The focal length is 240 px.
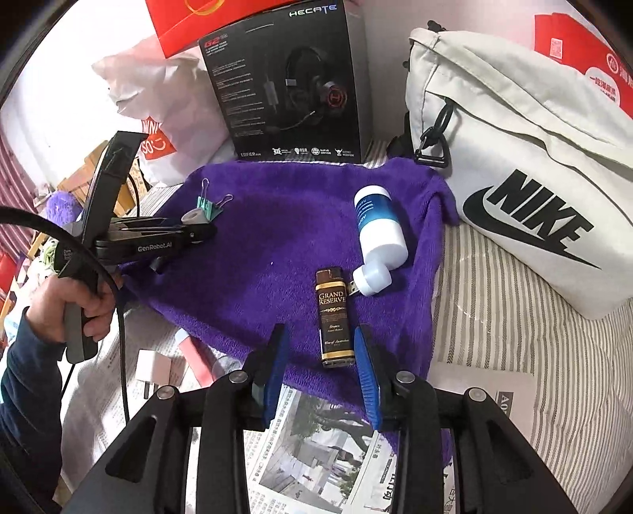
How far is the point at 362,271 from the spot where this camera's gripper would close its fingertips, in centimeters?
6.5

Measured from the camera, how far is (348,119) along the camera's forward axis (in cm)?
26.2

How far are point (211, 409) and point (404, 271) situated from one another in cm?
17.5

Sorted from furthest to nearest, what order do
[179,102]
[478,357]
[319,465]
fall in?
1. [179,102]
2. [478,357]
3. [319,465]

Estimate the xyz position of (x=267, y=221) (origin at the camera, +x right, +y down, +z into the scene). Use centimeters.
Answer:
(-5.9, -5.2, 26.0)

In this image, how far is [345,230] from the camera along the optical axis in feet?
0.764

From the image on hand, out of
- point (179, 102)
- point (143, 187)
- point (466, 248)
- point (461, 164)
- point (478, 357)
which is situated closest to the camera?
point (478, 357)

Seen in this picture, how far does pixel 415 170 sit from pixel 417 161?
0.090 ft

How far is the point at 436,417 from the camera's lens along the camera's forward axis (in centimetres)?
5.6

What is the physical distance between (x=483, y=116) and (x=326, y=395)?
23.3 centimetres

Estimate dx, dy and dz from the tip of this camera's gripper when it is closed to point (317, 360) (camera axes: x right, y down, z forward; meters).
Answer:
(-0.004, 0.028, 0.035)

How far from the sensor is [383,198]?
204mm

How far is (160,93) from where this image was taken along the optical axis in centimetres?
21.6

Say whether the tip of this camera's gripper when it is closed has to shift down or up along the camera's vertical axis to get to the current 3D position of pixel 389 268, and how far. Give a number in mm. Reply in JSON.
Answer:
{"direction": "up", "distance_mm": 37}

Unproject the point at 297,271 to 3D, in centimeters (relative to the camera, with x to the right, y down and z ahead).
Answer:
(-2.1, 0.2, 21.3)

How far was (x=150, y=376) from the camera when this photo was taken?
15.1cm

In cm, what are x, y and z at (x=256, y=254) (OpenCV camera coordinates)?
(-6.3, -1.4, 23.3)

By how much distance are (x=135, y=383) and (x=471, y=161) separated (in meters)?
0.371

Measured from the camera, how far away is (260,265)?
0.225 metres

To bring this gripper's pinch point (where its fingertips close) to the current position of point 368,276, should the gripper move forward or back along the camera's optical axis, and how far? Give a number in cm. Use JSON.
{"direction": "forward", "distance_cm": 4.3}

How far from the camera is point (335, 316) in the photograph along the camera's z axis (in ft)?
0.564

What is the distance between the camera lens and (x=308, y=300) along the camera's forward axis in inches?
7.66

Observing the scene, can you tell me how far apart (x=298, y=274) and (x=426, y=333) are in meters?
0.119

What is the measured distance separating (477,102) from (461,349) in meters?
0.200

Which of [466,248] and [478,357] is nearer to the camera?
[478,357]

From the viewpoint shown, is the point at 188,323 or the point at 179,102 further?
the point at 179,102

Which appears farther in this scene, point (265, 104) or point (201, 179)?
point (201, 179)
